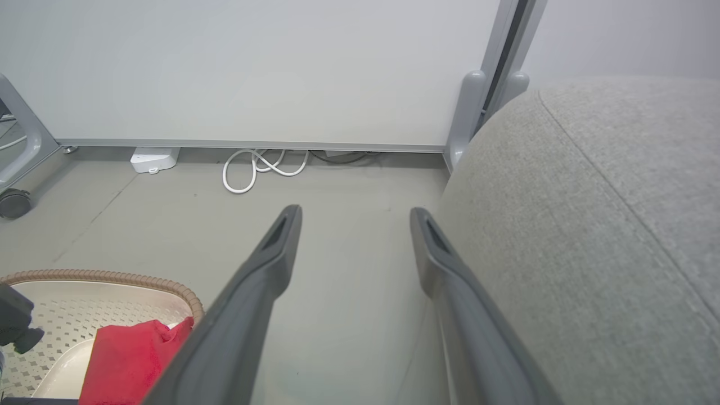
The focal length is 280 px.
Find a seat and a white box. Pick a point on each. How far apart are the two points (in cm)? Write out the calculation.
Seat: at (590, 224), depth ≈ 13.6 cm
White box: at (153, 158), depth ≈ 64.9 cm
Offset in the image plane ≈ 61.8 cm
Depth offset = 64.9 - 13.6 = 51.3 cm
Distance = √(offset in the image plane² + depth offset²) = √(61.8² + 51.3²) = 80.3 cm
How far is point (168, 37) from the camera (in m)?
0.463
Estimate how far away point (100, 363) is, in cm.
23.7
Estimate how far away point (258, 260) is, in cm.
7.9
